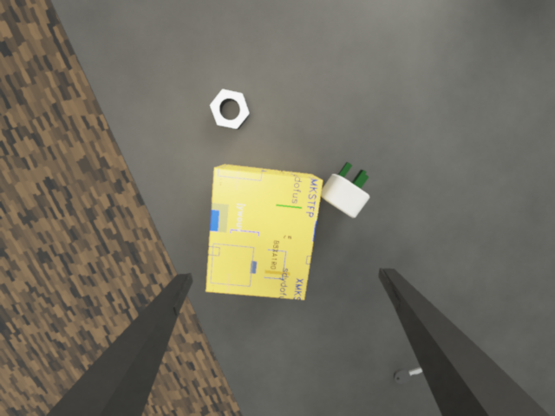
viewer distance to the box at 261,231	23.1 cm.
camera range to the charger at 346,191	24.6 cm.
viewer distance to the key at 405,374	33.8 cm.
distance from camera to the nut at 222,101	24.8 cm.
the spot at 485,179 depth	28.9 cm.
